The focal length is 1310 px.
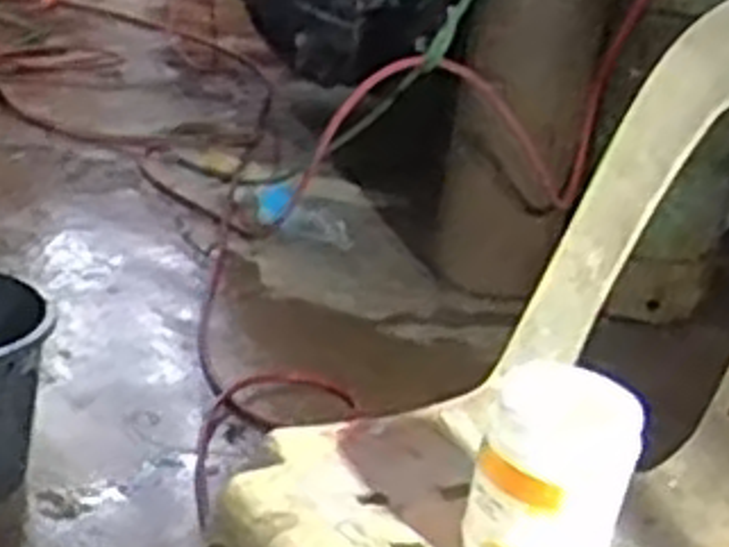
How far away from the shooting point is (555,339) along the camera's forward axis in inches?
42.97

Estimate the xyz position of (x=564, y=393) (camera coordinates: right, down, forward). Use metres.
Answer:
(0.132, 0.080, 0.882)

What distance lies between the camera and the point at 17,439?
1.468 metres

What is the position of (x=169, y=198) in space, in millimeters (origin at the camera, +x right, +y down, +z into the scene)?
(-362, -139, 2411)

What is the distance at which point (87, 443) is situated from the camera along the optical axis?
74.30 inches

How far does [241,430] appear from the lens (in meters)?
1.768

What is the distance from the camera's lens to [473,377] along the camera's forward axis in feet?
6.456

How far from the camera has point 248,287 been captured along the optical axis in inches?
82.65

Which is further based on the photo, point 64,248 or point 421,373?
point 64,248

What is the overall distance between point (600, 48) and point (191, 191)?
0.778 metres

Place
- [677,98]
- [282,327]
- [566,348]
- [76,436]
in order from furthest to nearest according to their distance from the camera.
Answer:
1. [282,327]
2. [76,436]
3. [566,348]
4. [677,98]

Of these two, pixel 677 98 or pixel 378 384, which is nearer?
pixel 677 98

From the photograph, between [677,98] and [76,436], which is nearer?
[677,98]

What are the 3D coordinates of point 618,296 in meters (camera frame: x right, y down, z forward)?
(0.415, 0.037, 2.179)

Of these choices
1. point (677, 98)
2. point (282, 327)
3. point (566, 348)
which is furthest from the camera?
point (282, 327)

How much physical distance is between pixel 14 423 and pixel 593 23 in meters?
1.083

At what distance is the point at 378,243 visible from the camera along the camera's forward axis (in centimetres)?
220.4

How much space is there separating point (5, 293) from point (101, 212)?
99.9cm

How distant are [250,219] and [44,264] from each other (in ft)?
1.189

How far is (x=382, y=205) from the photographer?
86.36 inches

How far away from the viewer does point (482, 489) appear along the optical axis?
0.894 m

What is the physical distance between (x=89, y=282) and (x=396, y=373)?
57.1cm

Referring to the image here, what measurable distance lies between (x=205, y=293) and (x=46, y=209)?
75.5 cm
